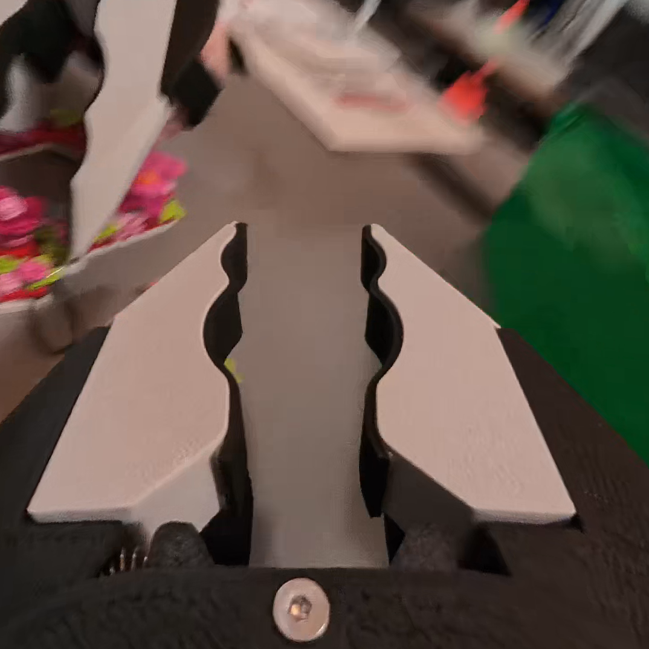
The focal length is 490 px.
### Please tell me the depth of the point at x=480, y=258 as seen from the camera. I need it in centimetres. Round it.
34 centimetres

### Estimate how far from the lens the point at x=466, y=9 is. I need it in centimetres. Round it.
198 centimetres

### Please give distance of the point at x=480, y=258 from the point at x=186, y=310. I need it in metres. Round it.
0.28 metres

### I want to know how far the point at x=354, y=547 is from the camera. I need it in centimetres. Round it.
18 centimetres

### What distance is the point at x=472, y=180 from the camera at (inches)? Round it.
16 inches

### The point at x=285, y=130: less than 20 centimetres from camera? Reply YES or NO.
NO

